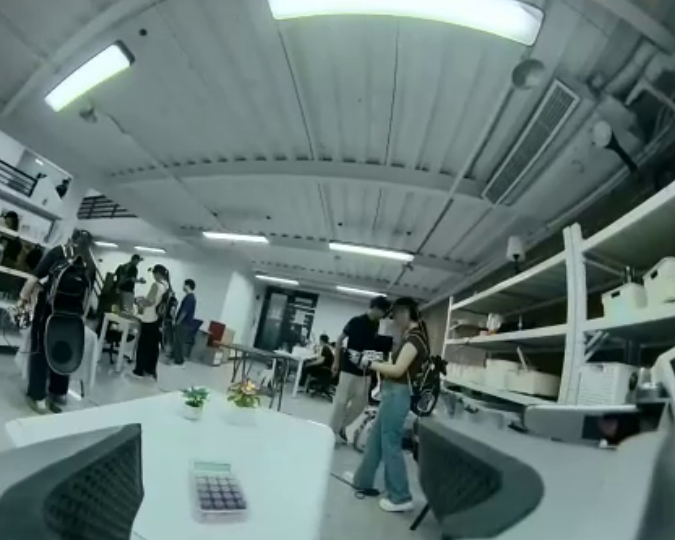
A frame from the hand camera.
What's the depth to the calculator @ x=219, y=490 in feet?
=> approximately 0.9 ft
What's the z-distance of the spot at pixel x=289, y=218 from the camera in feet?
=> approximately 12.7 ft
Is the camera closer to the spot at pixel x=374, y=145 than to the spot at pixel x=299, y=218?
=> yes
